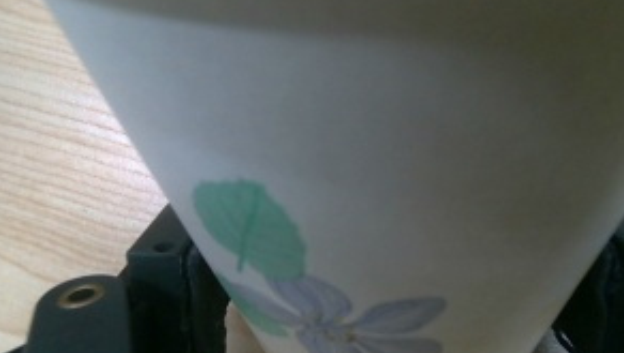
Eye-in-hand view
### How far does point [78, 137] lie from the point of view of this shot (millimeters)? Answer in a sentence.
Point [78, 137] appears at a camera distance of 137 mm.

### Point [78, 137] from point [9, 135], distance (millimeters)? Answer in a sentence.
distance from point [78, 137] to point [9, 135] is roughly 22 mm

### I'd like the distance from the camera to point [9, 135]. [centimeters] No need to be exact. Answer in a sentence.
The depth of point [9, 135] is 14 cm.

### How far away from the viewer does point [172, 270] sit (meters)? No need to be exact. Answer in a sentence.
Point [172, 270] appears at a camera distance of 0.07 m.

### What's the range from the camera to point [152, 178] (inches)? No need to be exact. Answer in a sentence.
From the lens, point [152, 178] is about 5 in away.

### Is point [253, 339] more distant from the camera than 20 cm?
no

